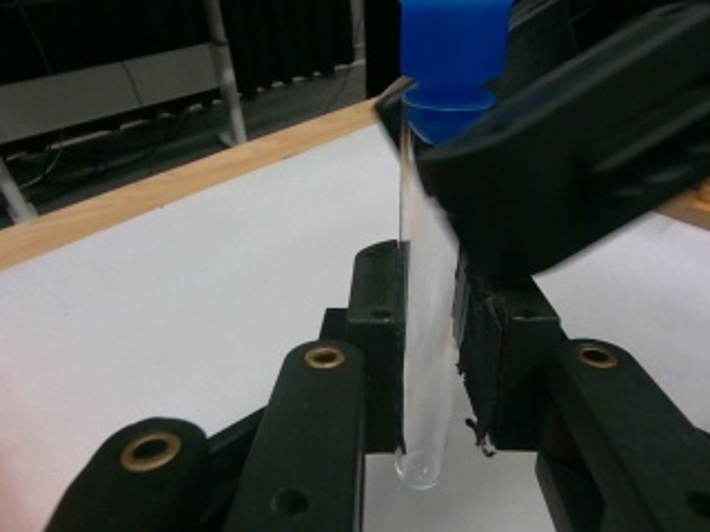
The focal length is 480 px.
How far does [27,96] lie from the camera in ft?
4.725

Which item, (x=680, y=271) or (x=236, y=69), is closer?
(x=680, y=271)

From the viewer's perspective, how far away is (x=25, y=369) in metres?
0.276

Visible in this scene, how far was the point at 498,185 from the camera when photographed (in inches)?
2.58

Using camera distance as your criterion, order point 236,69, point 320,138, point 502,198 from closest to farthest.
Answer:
point 502,198 → point 320,138 → point 236,69

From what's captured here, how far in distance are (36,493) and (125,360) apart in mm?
76

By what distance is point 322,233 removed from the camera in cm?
36.6

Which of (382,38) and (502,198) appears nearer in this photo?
(502,198)

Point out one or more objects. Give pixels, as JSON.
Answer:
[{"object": "clear test tube", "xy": [429, 333]}]

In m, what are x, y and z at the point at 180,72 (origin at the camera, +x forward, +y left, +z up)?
(1.678, 0.590, 0.662)

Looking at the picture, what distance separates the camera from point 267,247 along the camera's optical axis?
13.99 inches

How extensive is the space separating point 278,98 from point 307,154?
2045mm

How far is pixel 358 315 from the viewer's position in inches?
3.04

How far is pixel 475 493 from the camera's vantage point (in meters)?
0.207

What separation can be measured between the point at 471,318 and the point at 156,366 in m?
0.235

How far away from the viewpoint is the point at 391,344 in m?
0.076

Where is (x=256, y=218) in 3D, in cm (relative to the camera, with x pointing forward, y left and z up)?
(38.5, 7.7, 3.8)

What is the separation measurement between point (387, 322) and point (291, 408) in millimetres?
21
